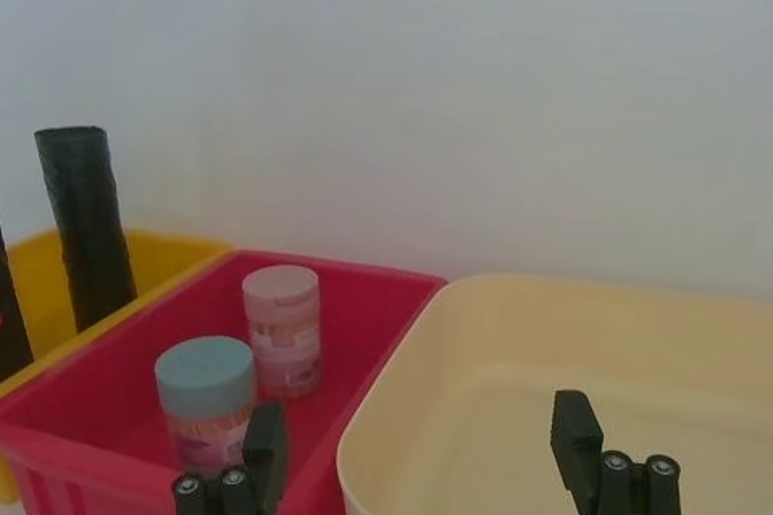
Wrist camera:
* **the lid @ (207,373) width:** 46 millimeters.
